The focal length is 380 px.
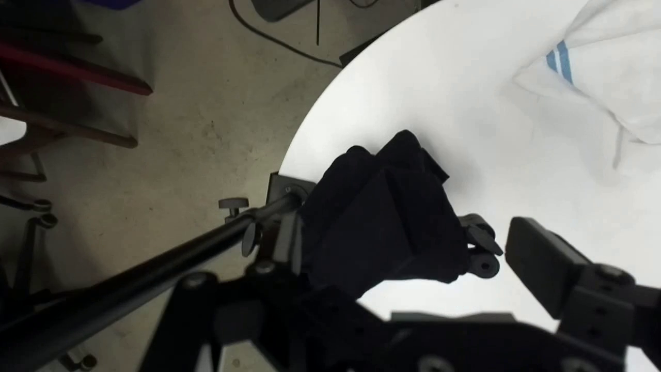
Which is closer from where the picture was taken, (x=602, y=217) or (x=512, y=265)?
(x=512, y=265)

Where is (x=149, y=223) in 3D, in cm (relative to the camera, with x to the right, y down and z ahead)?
(-79.3, 16.3, 166.1)

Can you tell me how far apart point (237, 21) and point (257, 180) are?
607 millimetres

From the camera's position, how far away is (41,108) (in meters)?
1.718

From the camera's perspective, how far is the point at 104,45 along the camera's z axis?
5.230 feet

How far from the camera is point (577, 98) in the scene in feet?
1.665

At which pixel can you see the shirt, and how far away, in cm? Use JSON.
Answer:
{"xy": [377, 221], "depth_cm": 34.0}

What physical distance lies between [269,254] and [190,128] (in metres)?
1.543

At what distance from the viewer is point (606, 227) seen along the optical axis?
54.5 centimetres

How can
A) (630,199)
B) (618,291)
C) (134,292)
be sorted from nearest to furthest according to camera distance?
(618,291), (134,292), (630,199)

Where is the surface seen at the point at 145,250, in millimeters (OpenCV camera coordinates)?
(-823, 283, 1686)

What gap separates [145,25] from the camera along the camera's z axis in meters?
1.532

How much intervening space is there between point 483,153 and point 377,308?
0.307 m

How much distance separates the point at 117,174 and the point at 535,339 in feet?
6.095

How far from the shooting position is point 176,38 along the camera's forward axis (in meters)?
1.505

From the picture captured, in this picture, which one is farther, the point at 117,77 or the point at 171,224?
the point at 171,224

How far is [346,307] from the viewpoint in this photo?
0.091 m

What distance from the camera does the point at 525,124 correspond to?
55.3cm
